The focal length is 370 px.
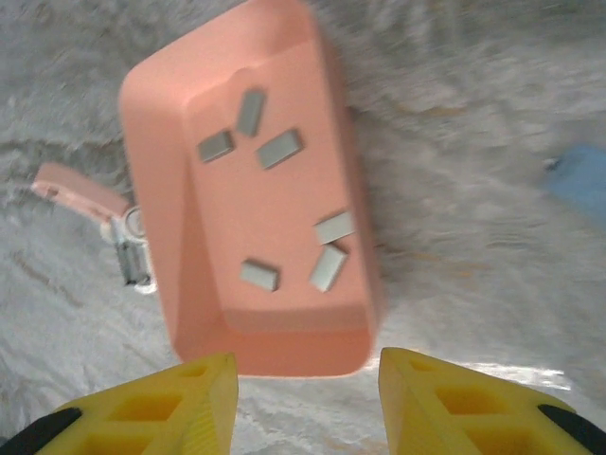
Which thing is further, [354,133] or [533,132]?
[354,133]

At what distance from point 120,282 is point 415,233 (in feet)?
0.798

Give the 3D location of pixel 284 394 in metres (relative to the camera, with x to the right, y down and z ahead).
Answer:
(-0.013, 0.110, 0.243)

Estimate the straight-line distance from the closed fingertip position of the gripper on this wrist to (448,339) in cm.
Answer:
12.4

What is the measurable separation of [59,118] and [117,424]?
34.1 cm

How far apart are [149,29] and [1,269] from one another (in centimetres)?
31.8

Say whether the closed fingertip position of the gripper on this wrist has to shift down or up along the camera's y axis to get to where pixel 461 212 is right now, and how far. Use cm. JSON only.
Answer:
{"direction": "up", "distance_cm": 4.3}

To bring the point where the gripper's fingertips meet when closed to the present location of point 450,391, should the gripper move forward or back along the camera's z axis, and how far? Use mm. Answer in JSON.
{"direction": "back", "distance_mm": 22}

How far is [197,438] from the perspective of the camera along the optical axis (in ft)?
0.209

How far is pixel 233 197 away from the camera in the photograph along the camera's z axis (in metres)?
0.239

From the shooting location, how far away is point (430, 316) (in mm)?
193

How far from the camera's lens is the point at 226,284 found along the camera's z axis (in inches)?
9.86

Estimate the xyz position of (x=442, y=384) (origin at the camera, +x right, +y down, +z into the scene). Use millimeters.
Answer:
(27, 30, 71)

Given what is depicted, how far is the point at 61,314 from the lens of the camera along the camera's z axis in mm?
353

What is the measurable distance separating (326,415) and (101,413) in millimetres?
193

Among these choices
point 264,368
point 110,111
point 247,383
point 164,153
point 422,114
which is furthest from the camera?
point 110,111

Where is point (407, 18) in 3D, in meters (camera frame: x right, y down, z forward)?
(0.051, -0.103, 0.181)

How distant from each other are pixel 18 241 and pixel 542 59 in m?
0.458

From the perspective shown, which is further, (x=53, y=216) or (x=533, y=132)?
(x=53, y=216)

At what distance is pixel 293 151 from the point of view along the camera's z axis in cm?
21.1

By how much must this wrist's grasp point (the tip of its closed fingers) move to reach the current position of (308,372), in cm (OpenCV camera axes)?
(0.1, 3.8, 9.5)

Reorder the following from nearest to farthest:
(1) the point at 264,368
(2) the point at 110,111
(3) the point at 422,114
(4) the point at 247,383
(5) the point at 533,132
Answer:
(5) the point at 533,132 < (3) the point at 422,114 < (1) the point at 264,368 < (4) the point at 247,383 < (2) the point at 110,111

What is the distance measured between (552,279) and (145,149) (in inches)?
8.96

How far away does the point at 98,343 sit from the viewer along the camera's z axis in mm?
331

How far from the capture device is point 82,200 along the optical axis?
23.5 centimetres

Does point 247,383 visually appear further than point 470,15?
Yes

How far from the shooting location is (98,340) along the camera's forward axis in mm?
330
